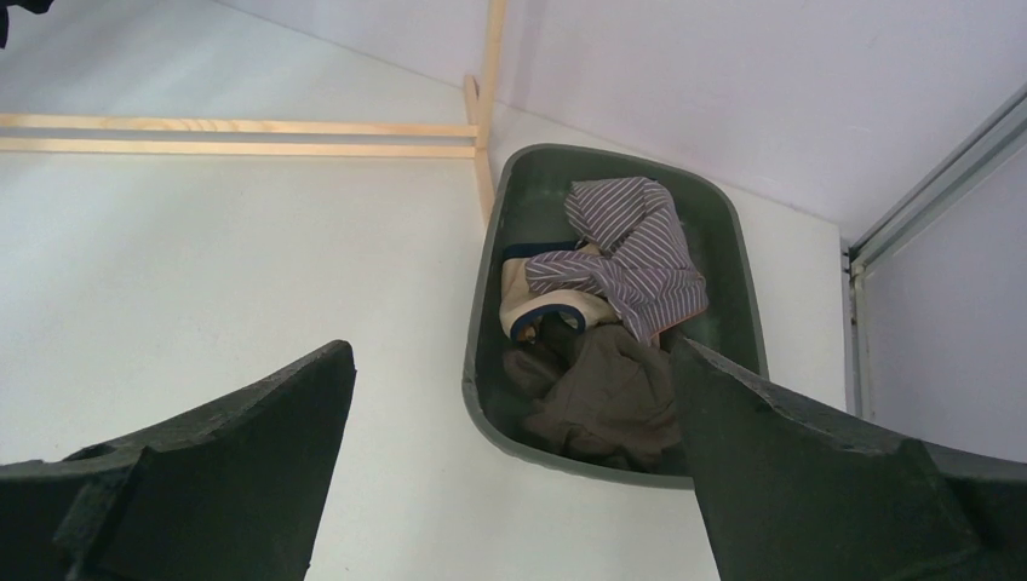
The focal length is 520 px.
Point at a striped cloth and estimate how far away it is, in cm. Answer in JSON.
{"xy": [631, 248], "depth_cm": 46.5}
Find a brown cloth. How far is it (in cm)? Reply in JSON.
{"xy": [607, 392], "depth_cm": 40.7}
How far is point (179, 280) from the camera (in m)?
0.471
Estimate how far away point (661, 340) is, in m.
0.473
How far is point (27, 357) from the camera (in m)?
0.413
